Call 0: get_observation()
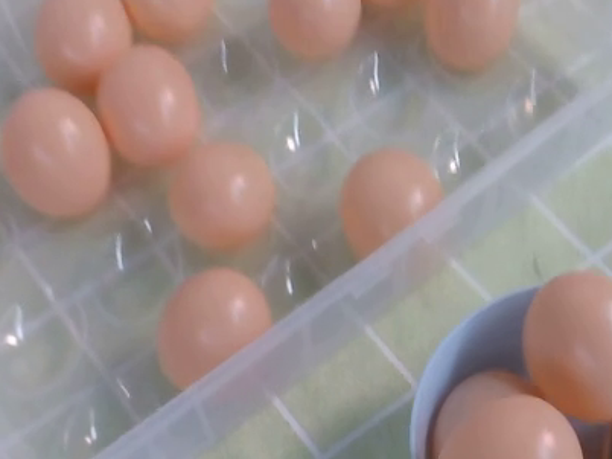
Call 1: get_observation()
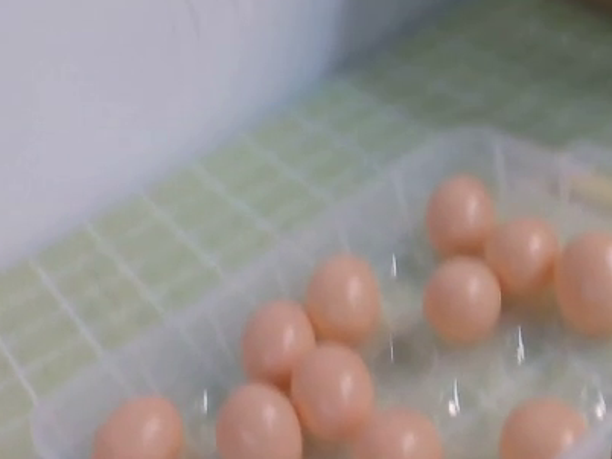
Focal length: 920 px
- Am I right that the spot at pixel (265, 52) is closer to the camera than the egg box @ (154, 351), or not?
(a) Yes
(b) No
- b
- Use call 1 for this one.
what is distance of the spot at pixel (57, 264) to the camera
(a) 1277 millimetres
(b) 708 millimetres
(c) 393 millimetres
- b
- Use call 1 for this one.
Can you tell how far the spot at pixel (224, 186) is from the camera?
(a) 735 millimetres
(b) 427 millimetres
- a
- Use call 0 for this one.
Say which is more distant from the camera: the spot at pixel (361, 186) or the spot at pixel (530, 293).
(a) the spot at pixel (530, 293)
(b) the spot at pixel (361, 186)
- b
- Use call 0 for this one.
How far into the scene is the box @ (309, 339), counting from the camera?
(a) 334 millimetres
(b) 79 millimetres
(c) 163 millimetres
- a
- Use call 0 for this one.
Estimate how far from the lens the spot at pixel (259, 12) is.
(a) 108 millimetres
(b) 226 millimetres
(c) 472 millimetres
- c
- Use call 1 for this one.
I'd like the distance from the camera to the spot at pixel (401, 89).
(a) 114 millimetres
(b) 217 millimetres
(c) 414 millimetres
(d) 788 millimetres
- d
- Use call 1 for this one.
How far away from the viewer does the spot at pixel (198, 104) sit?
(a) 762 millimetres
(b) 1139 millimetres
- a
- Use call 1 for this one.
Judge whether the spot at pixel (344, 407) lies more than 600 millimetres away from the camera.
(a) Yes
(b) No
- b
